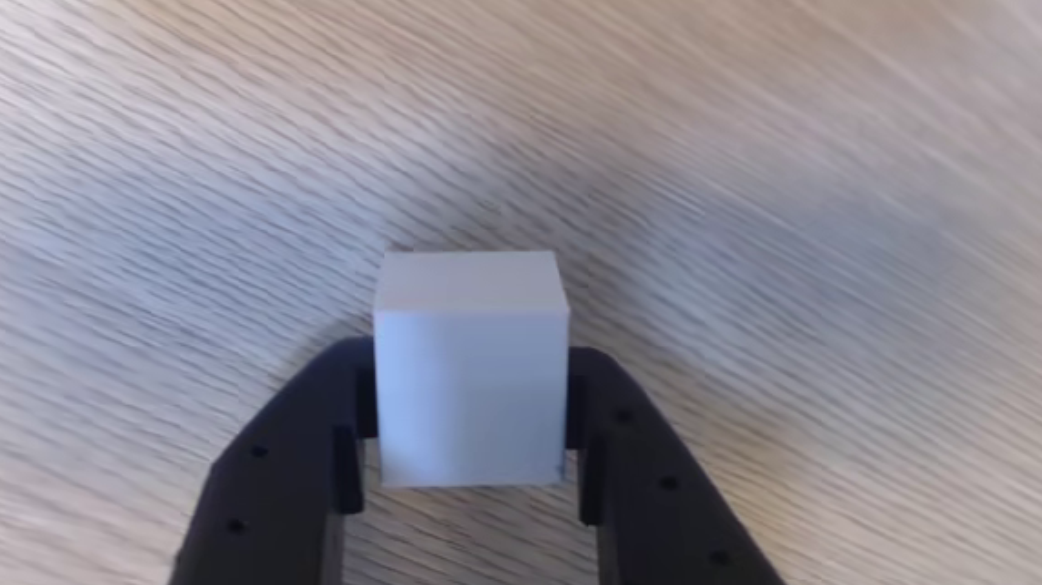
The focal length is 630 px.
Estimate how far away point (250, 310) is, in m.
0.124
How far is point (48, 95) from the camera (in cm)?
11.3
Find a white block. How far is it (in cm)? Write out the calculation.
Location: (472, 367)
Opposite edges: (376, 369), (567, 369)
Apparent size = 567 − 376 = 191 px
Actual size ≈ 3.2 cm
Distance = focal length × actual size ÷ apparent size = 630 × 3.2 ÷ 191 = 10.6 cm
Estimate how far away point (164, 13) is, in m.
0.114
